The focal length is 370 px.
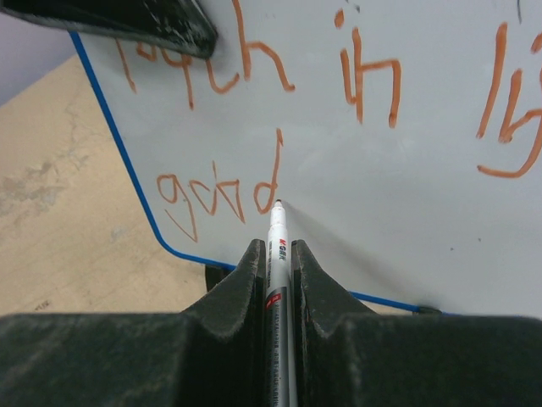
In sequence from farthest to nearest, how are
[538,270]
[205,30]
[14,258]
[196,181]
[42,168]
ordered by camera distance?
[42,168] > [14,258] > [196,181] > [538,270] > [205,30]

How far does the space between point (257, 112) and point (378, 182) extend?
7.2cm

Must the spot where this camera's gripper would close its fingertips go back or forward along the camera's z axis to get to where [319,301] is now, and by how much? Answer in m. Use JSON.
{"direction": "back", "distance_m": 0.050}

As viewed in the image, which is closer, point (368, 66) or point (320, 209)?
point (368, 66)

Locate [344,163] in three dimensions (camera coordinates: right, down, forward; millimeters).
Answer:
(38, -21, 189)

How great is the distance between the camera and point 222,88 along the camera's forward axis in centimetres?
18.6

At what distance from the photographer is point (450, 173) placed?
0.17 meters

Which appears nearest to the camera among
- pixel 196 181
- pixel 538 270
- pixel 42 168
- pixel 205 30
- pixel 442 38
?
pixel 442 38

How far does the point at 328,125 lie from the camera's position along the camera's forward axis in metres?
0.18

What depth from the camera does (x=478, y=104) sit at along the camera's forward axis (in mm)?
147

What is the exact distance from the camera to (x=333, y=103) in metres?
0.17

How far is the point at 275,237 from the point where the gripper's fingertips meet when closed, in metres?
0.02

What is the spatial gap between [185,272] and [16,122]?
364 millimetres

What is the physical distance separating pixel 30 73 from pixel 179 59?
493mm

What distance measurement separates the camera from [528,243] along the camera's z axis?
0.18 metres

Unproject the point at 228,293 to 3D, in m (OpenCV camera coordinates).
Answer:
(-0.012, 0.026, 0.106)

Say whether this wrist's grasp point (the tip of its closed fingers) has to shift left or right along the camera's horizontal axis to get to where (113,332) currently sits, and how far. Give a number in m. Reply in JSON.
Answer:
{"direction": "left", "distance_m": 0.019}

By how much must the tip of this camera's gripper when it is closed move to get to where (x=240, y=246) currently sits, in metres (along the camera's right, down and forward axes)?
(-0.025, 0.002, 0.115)

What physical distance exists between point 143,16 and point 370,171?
0.405 ft

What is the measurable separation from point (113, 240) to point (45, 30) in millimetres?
378

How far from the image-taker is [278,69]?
169 millimetres

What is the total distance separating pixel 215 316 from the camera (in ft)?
0.29

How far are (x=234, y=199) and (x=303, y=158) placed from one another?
0.06 metres

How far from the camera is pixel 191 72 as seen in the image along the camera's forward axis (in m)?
0.19

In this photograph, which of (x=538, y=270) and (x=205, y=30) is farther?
(x=538, y=270)

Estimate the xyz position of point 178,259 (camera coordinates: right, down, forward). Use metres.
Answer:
(-0.081, 0.049, 0.323)

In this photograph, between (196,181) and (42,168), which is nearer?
(196,181)
